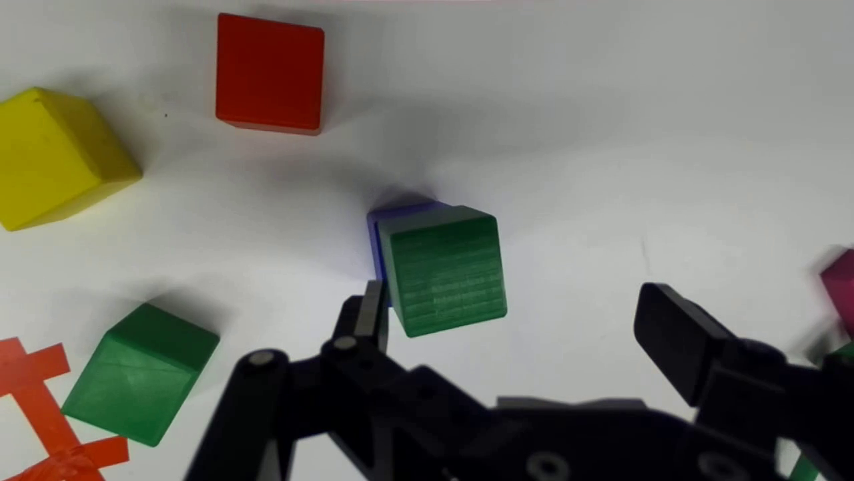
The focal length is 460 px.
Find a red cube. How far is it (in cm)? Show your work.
Pixel: (268, 51)
Endpoints: (217, 71), (322, 76)
Span in pixels = √((322 - 217)² + (76 - 71)²) = 105 px
True span ≈ 5.0 cm
Depth = focal length · true span / span in pixels = 460 · 5.0 / 105 = 21.9 cm
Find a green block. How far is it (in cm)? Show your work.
Pixel: (155, 349)
Endpoints: (96, 348), (184, 400)
Span in pixels = √((184 - 96)² + (400 - 348)²) = 102 px
True span ≈ 5.0 cm
Depth = focal length · true span / span in pixels = 460 · 5.0 / 102 = 22.5 cm
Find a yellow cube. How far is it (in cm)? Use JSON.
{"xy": [67, 162], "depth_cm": 21.2}
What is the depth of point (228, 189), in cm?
27.5
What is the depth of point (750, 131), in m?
0.345
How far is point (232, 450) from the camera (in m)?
0.080
